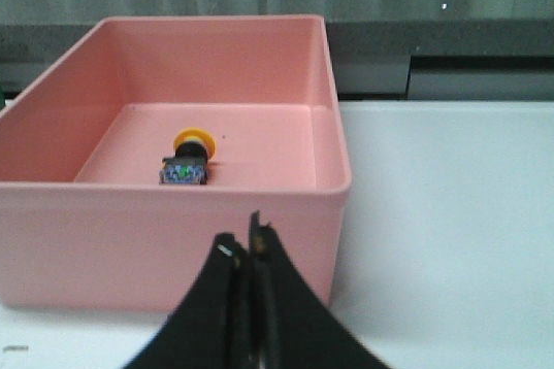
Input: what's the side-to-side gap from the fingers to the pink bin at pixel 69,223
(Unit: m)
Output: Left: 0.103 m
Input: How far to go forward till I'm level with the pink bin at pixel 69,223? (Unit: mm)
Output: 163 mm
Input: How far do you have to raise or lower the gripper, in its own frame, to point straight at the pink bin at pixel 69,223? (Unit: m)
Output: Down: 0.085 m
